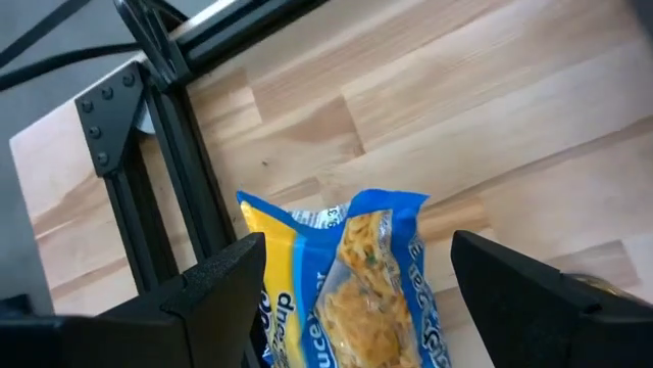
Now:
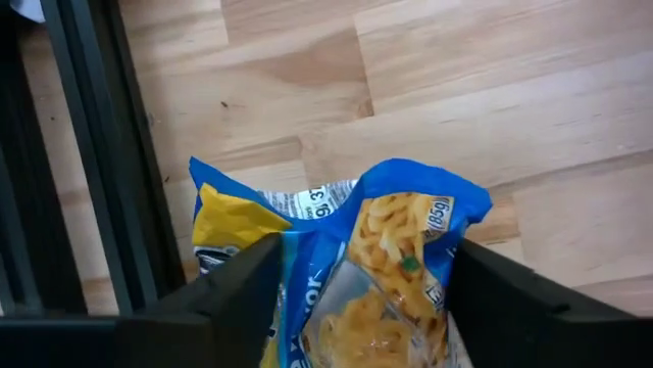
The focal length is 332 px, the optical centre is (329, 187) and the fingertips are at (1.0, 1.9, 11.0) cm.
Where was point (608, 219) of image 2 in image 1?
[560, 203]
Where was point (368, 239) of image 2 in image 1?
[347, 245]
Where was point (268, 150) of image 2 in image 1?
[297, 190]
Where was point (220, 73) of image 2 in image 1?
[259, 142]
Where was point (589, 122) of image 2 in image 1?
[527, 131]
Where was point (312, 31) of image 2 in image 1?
[315, 103]
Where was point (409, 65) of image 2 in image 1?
[383, 115]
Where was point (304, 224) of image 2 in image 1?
[315, 233]
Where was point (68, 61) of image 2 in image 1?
[169, 153]
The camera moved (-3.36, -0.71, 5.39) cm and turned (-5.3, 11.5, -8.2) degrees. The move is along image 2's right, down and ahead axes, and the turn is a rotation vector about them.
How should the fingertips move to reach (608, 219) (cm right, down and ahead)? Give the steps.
Match in image 1: (560, 203)
Lens distortion: small
Without the rotation = (560, 203) rotated by (5.3, -11.5, 8.2) degrees = (470, 197)
Parallax in x = 470 - 608 = -138 px
Pixels from centre = 470 - 329 = 141 px
Depth = (focal length * move right - pixels from centre * move ahead) / parallax = (332 * (-3.36) - 141 * 5.39) / (-138) = (-1115.52 - 759.99) / (-138) = -1875.51 / (-138) = 13.6 cm
Right of the camera ≈ 11.6 cm
Down from the camera ≈ 1.3 cm
From the fingertips = (right, down, depth) - fingertips = (11.6, 1.3, 13.6) - (1.0, 1.9, 11.0) = (10.6, -0.6, 2.6) cm
Between the fingers? no
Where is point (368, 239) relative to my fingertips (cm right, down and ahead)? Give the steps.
Match in image 1: (347, 245)
Lens distortion: small
Without the rotation = (347, 245) rotated by (5.3, -11.5, 8.2) degrees = (274, 211)
Parallax in x = 274 - 368 = -94 px
Pixels from centre = 274 - 329 = -55 px
Depth = (focal length * move right - pixels from centre * move ahead) / parallax = (332 * (-3.36) - (-55) * 5.39) / (-94) = (-1115.52 - (-296.45)) / (-94) = -819.07 / (-94) = 8.7 cm
Right of the camera = (x - centre x) * depth / focal length = (368 - 329) * 8.7 / 332 = 1.0 cm
Down from the camera = (y - centre y) * depth / focal length = (239 - 187) * 8.7 / 332 = 1.4 cm
From the fingertips = (right, down, depth) - fingertips = (1.0, 1.4, 8.7) - (1.0, 1.9, 11.0) = (0.0, -0.5, -2.3) cm
Between the fingers? maybe
